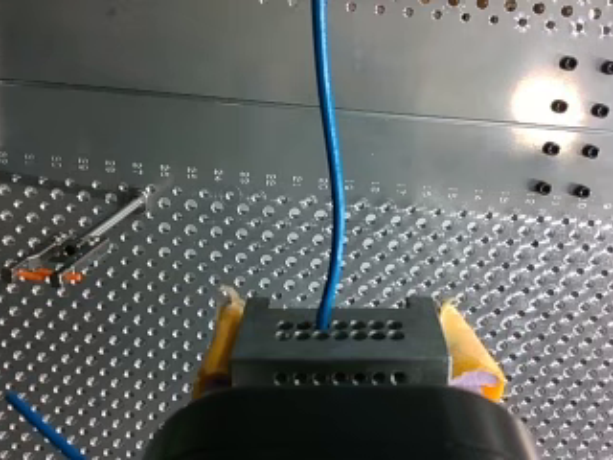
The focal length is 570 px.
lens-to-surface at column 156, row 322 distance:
47.7 centimeters
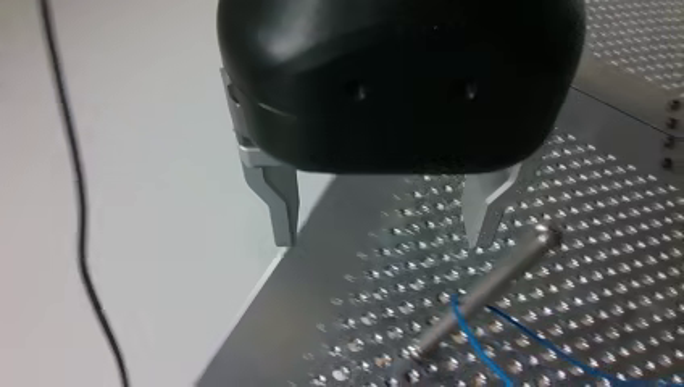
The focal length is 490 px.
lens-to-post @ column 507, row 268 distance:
21.3 centimeters
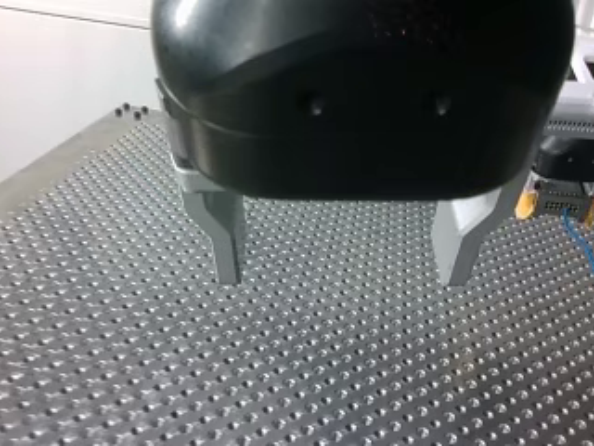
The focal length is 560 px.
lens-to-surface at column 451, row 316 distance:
51.9 centimeters
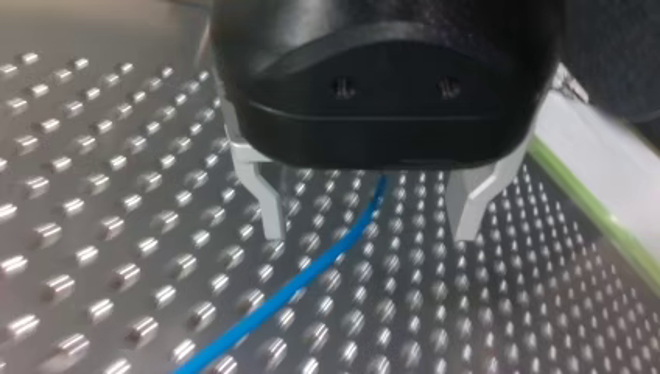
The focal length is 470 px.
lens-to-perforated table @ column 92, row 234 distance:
16.1 centimeters
